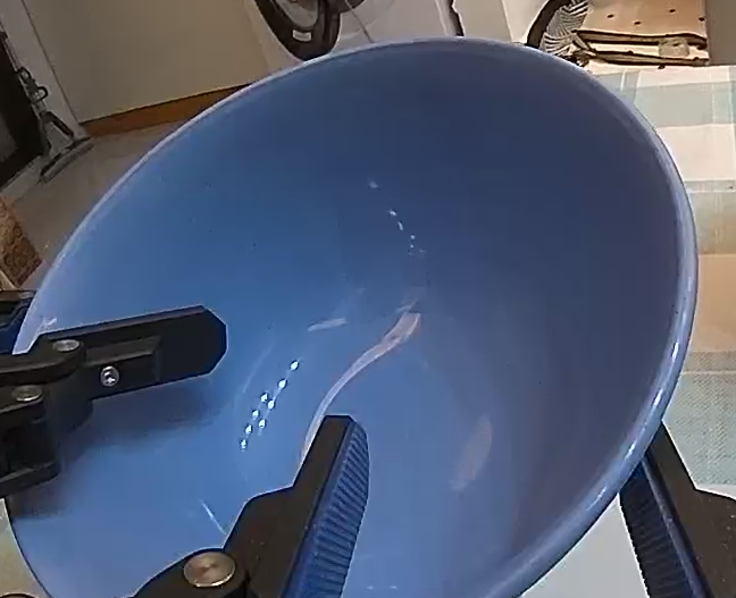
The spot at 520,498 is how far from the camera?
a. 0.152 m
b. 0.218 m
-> a. 0.152 m
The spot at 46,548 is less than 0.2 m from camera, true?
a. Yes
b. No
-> a. Yes
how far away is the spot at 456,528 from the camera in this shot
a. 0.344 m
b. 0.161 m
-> b. 0.161 m
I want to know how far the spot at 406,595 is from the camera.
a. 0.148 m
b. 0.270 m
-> a. 0.148 m
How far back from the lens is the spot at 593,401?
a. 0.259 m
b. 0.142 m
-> b. 0.142 m
